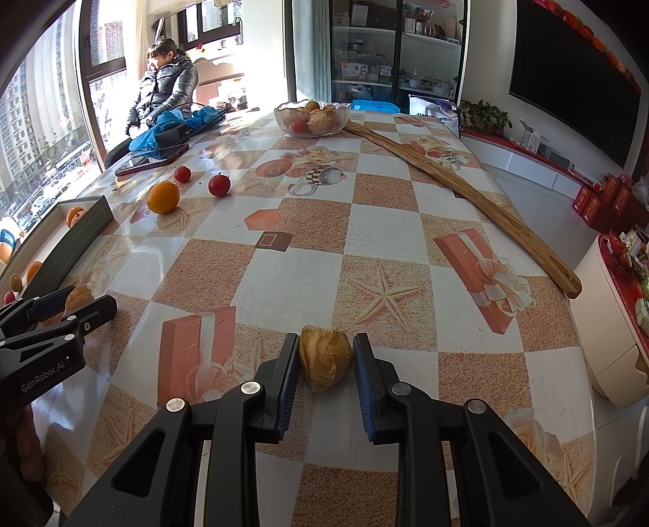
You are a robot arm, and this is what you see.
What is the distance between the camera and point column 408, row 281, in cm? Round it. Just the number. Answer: 16
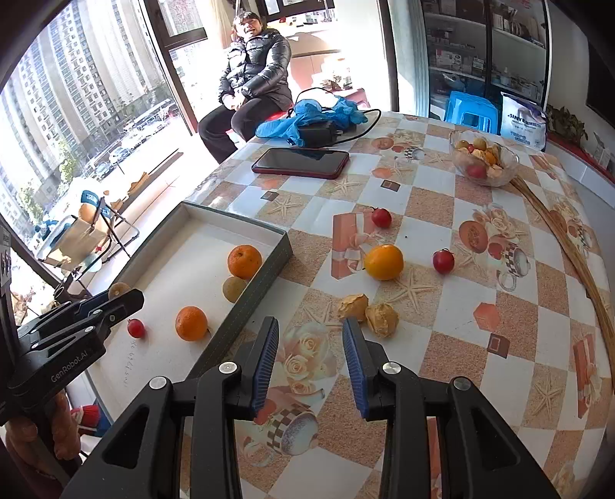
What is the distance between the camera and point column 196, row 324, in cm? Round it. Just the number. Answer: 20
